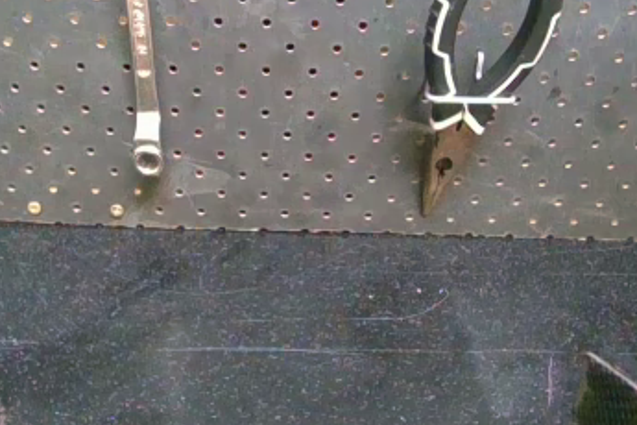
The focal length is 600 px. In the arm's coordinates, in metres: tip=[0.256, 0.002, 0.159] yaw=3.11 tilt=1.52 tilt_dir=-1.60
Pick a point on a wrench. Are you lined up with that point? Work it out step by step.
Wrench: pixel (133, 6)
Spot straight below the gripper: below the image
Error right in the image ≈ -0.086 m
Error up in the image ≈ 0.234 m
Image right, in the arm's axes = (cos(yaw), sin(yaw)) = (cos(3.11), sin(3.11)) = (-1.000, 0.032)
Image up, in the arm's axes = (-sin(yaw), cos(yaw)) = (-0.032, -1.000)
Move = error right × image right + error up × image up = -0.086 × (-1.000, 0.032) + 0.234 × (-0.032, -1.000) = (0.079, -0.237) m
New position = tip + move = (0.256, 0.002) + (0.079, -0.237) = (0.335, -0.235) m
Length of the move = √(0.079² + (-0.237)²) = 0.250 m
Lined up (within 0.02 m)? 0.250 ≥ 0.02, so no
